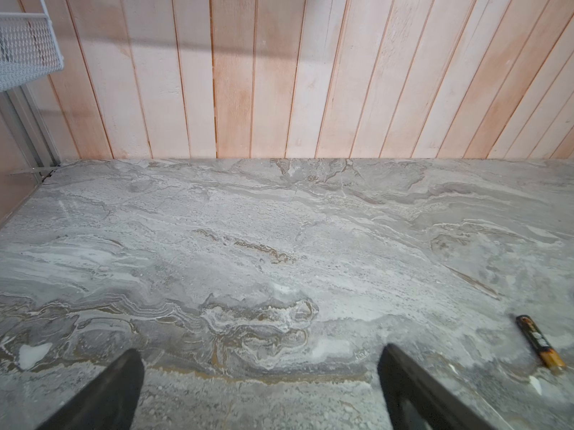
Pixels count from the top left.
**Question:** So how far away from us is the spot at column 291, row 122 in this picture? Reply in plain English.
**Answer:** From where the picture was taken, the spot at column 291, row 122 is about 467 mm away.

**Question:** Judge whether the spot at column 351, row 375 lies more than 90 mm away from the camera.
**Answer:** yes

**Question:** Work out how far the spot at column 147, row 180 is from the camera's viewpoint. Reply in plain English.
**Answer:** The photo places the spot at column 147, row 180 at a depth of 344 mm.

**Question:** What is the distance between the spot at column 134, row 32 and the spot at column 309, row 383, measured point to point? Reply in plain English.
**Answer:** The distance of the spot at column 134, row 32 from the spot at column 309, row 383 is about 466 mm.

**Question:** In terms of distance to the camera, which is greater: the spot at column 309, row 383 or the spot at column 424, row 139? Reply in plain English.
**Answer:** Between the spot at column 309, row 383 and the spot at column 424, row 139, the one lying at greater depth is the spot at column 424, row 139.

